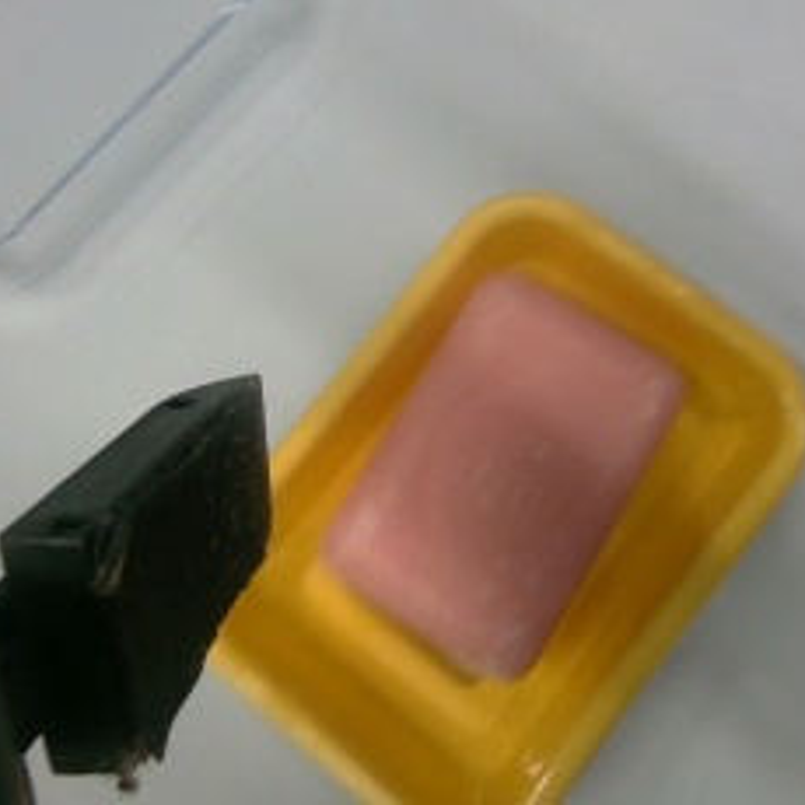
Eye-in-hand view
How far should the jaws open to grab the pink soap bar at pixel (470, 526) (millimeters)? Approx. 50 millimeters
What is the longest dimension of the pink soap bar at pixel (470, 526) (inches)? Approx. 3.0 inches
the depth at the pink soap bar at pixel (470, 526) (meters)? Approx. 0.158 meters
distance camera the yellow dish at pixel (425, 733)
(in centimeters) Approx. 17.7 centimeters
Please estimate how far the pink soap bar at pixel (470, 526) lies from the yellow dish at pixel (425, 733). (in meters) Approx. 0.056 meters
